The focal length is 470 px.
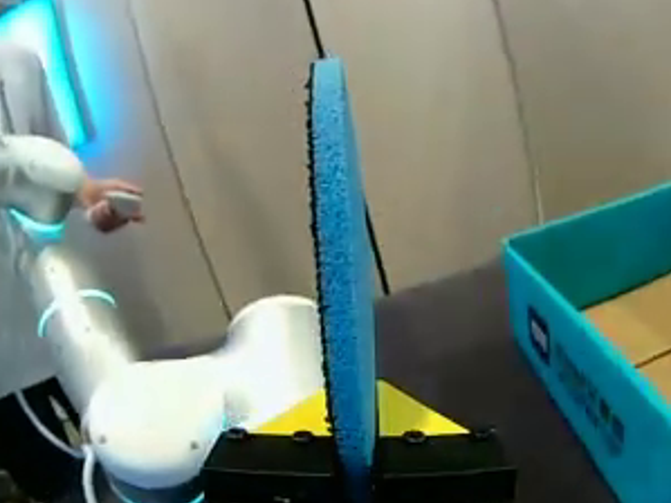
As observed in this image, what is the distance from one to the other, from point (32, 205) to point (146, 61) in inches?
55.43

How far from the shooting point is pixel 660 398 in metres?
0.247

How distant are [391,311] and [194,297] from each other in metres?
1.442

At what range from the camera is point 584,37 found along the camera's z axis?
139.3 centimetres

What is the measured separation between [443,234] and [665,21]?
1168 mm

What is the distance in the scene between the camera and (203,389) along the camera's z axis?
328 millimetres

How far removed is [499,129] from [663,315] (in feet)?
4.050

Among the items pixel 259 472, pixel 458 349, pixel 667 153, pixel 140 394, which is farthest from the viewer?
pixel 667 153

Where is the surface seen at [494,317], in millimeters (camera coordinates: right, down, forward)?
(227, 98, 649)

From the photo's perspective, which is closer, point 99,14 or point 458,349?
point 458,349

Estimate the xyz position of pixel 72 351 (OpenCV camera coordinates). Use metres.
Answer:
(-0.258, 0.102, 0.408)

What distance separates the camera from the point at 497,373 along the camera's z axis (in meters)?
0.540

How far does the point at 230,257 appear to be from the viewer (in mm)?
1875

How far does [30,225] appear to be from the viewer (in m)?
0.500

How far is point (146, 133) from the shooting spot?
5.818 feet

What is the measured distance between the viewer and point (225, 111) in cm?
158.5

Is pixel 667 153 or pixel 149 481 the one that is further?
pixel 667 153

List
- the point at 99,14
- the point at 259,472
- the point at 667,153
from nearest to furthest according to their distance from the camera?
the point at 259,472, the point at 667,153, the point at 99,14

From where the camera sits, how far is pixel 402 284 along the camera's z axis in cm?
164.5

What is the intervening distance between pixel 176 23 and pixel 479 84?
3.678 feet

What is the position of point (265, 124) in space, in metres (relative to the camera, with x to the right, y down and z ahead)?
(-0.236, -0.421, 1.533)

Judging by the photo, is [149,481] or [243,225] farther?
[243,225]

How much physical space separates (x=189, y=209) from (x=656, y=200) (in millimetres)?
1716
